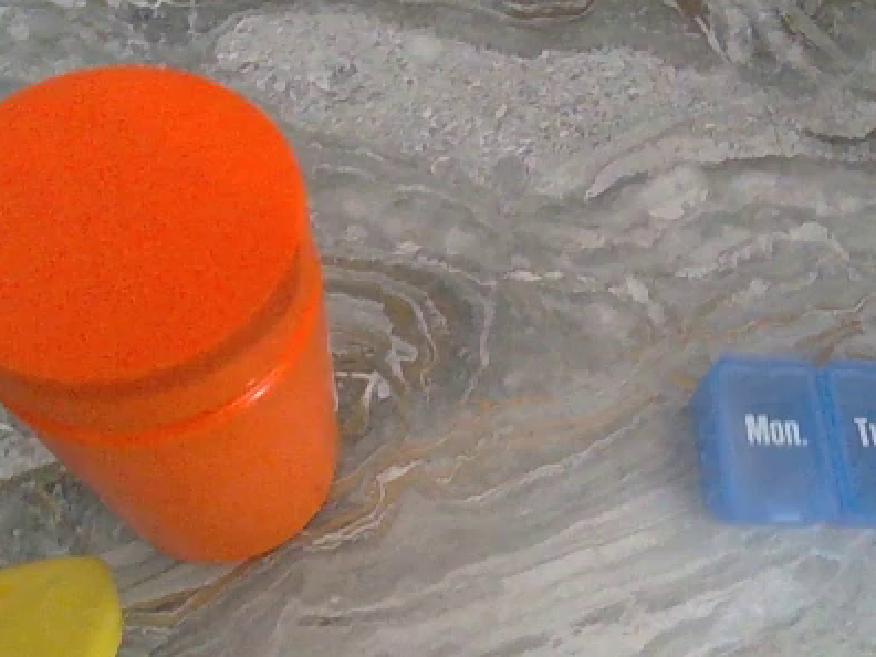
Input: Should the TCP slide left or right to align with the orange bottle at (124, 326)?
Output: Left
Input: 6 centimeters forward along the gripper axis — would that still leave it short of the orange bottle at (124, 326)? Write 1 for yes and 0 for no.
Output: 0
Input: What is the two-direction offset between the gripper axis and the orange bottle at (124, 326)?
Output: 4.8 centimeters left, then 2.0 centimeters up
